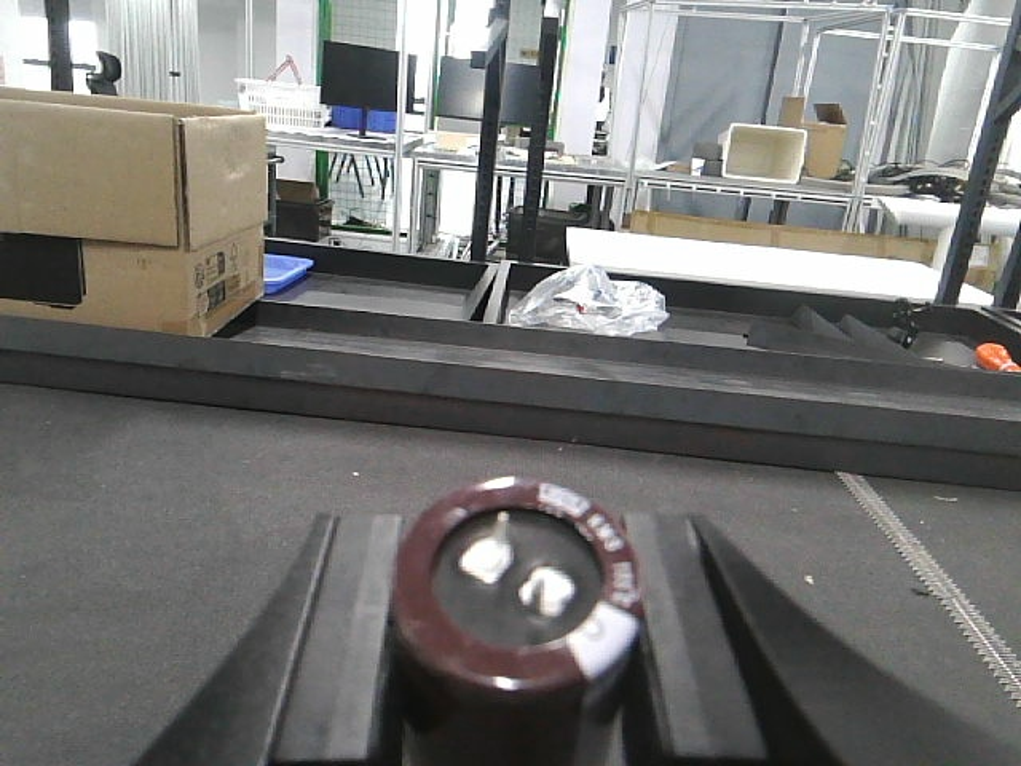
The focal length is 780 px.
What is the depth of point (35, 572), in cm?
55.9
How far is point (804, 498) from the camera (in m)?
0.763
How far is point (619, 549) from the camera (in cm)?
9.2
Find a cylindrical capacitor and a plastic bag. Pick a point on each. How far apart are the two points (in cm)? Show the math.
Cylindrical capacitor: pixel (519, 602), depth ≈ 8.6 cm
Plastic bag: pixel (576, 299), depth ≈ 153.0 cm
Difference in the image plane ≈ 19.4 cm
Depth difference = 153.0 - 8.6 = 144.4 cm
Distance = √(difference in the image plane² + depth difference²) = √(19.4² + 144.4²) = 145.7 cm
